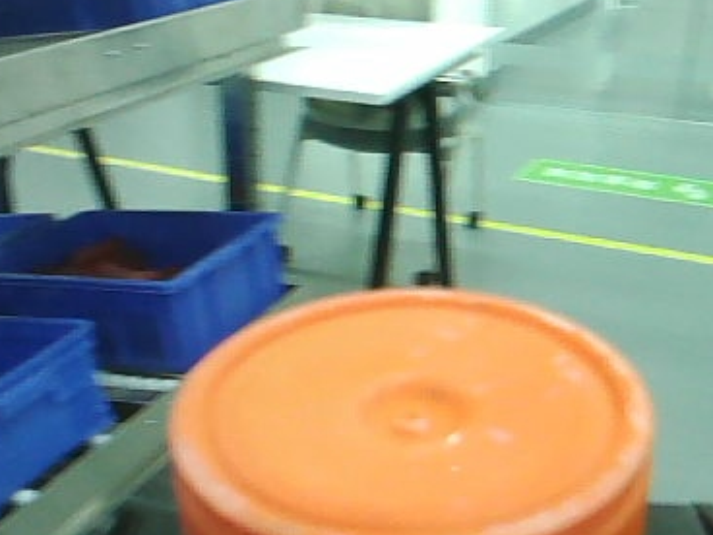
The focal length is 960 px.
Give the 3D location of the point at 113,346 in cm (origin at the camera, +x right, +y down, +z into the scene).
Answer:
(-38.6, 12.6, 154.9)

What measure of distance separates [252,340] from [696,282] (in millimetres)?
3586

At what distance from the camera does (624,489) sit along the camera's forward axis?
0.08 meters

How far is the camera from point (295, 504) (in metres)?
0.08

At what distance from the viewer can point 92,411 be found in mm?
1377

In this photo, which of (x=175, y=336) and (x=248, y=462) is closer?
(x=248, y=462)

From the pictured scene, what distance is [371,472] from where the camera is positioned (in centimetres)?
8.2

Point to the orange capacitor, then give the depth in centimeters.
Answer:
(417, 534), 7.5 centimeters

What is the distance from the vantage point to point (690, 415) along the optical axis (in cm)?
264.2

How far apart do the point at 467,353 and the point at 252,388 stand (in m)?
0.02

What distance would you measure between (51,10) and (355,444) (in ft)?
4.23

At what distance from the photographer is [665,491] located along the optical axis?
2.34 meters

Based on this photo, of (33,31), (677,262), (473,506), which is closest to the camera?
(473,506)

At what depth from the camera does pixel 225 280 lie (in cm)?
159.7

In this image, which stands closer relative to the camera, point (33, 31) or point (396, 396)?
point (396, 396)

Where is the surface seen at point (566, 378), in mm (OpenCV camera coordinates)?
(21, 11, 92)

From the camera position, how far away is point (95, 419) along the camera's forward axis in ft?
4.56

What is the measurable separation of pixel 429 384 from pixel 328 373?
0.40 inches
